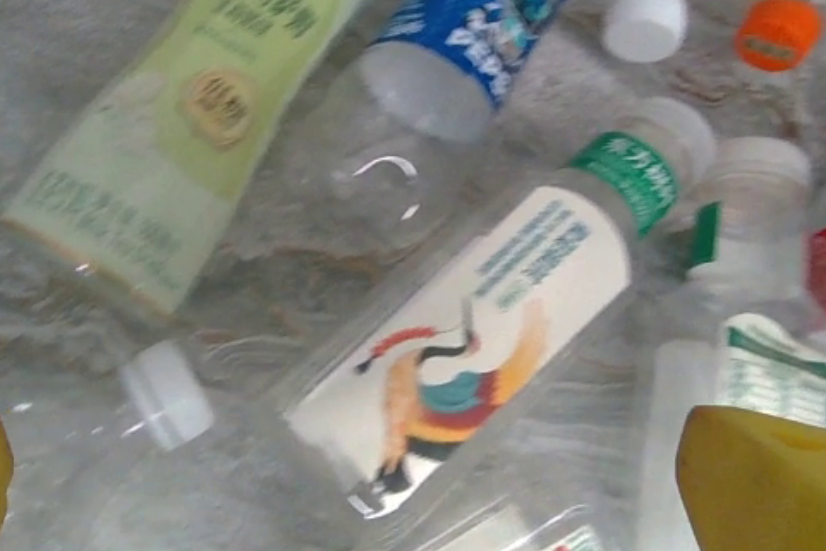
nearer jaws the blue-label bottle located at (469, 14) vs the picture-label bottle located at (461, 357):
The picture-label bottle.
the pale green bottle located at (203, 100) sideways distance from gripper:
Left 44 mm.
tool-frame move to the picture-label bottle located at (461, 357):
Right 36 mm, down 59 mm, forward 93 mm.
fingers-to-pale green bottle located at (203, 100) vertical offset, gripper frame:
Up 5 mm.
